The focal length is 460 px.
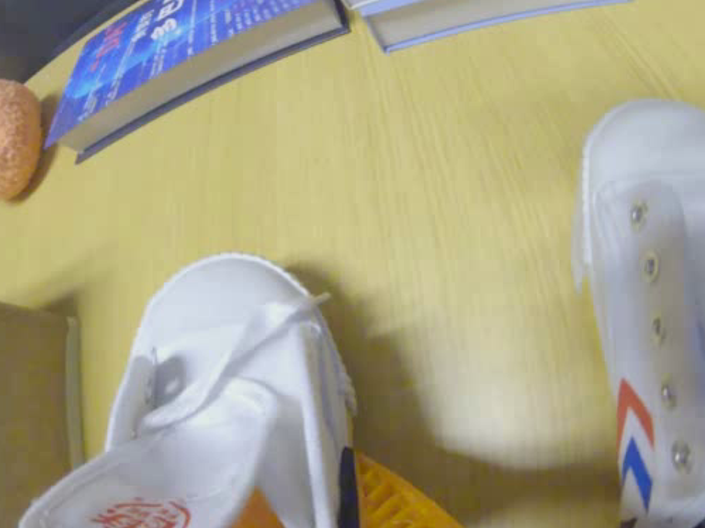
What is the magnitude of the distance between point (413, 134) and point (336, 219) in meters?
0.063

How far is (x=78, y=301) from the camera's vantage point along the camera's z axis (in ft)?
0.910

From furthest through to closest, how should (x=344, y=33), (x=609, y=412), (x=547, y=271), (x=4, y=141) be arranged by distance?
(x=4, y=141) > (x=344, y=33) > (x=547, y=271) > (x=609, y=412)

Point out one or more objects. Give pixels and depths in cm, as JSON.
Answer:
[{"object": "bench", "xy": [435, 172], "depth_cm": 21.2}]

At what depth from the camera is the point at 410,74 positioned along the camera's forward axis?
23.7cm

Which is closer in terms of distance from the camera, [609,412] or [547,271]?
[609,412]

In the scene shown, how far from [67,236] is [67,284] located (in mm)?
48

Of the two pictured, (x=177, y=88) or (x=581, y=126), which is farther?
(x=177, y=88)

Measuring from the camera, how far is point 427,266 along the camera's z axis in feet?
0.649

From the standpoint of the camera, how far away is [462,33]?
235mm

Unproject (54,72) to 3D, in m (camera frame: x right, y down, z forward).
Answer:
(-0.389, -0.300, 0.473)

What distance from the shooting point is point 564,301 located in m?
0.173

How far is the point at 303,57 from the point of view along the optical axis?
273 mm

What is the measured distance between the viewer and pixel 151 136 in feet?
0.996

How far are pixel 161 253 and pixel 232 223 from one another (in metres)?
0.053

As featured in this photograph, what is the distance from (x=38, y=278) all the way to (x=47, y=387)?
0.384 feet

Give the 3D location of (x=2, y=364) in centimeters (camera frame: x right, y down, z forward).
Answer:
(-20.8, 6.6, 21.3)

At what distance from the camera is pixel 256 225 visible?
239mm
